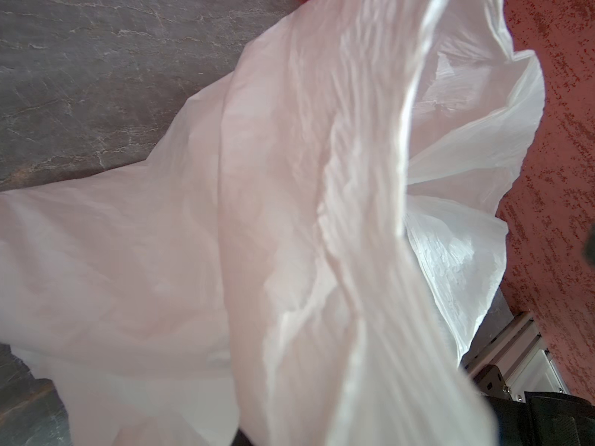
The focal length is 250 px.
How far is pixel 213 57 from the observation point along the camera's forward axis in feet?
1.186

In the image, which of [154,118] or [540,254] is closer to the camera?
[154,118]

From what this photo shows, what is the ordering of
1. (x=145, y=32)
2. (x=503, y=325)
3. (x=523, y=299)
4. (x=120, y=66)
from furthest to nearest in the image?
(x=523, y=299) → (x=503, y=325) → (x=145, y=32) → (x=120, y=66)

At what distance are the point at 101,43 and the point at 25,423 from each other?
357 mm

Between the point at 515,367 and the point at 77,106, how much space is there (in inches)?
29.92

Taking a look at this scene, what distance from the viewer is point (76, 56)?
25.8cm

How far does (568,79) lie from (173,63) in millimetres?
676

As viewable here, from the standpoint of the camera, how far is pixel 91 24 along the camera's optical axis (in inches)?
10.98

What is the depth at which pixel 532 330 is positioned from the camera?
1.882ft

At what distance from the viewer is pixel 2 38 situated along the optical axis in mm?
225

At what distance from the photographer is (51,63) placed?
24.2 cm

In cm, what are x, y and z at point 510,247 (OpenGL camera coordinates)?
(46.5, -5.1, -60.2)

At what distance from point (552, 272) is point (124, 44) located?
2.719ft

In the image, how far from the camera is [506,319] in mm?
540

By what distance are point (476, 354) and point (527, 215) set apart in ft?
1.001

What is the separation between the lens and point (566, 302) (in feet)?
1.789

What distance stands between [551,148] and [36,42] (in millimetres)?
815

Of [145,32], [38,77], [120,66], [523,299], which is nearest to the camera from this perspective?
[38,77]

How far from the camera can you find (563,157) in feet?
1.697

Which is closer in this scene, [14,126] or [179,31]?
[14,126]

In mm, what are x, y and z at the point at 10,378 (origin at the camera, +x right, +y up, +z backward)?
(-210, -106, -164)

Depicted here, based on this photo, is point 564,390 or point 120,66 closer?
point 120,66

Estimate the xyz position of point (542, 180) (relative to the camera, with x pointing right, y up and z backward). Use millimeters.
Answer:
(480, 79, -545)
